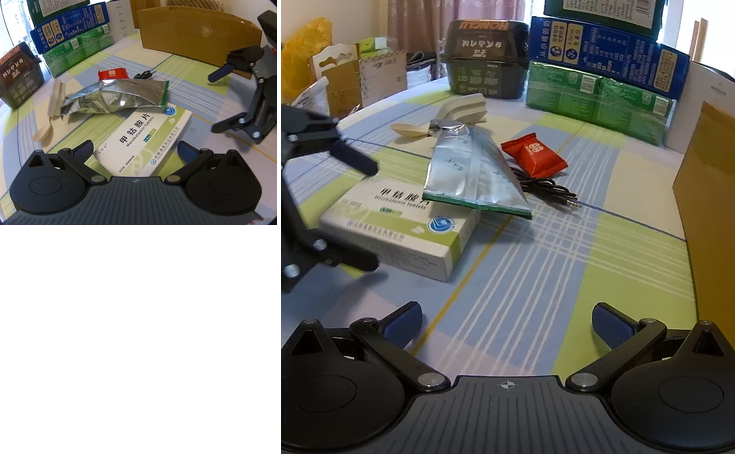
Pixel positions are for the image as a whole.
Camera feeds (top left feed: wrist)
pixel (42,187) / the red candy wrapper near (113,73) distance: 24.3 cm.
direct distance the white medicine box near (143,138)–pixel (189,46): 27.0 cm.
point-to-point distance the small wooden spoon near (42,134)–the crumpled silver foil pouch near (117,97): 15.9 cm.
